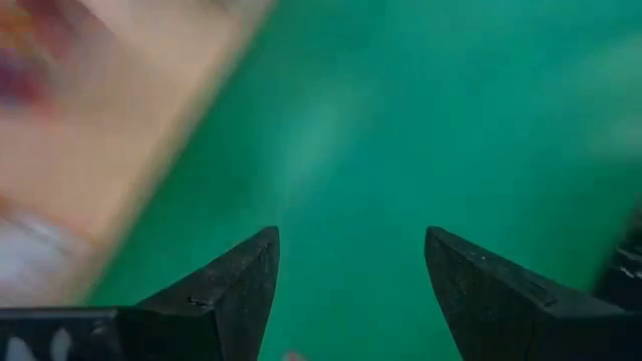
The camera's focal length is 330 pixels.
Input: Find which of the spot at (411, 259) and the spot at (145, 22) lies farther from the camera.
Output: spot at (411, 259)
Input: What's the depth to the spot at (580, 186), in millimetres?
Output: 407
Input: The spot at (140, 91) or the spot at (455, 330), which one's closer?
Output: spot at (455, 330)
Input: Is the spot at (586, 54) nearer to the point the photo was taken from than the spot at (66, 104)? (Y/N)
Output: N
Input: Find the real distance, not the image one, between the spot at (66, 104) and the spot at (411, 259). Give it in millimetres.
Output: 325
Input: So how far is the spot at (455, 330) from the spot at (586, 54), in millimetres?
Output: 456
Input: Taking depth into account, what's the distance between the spot at (580, 186) and the spot at (140, 91), in millimetres?
Output: 492
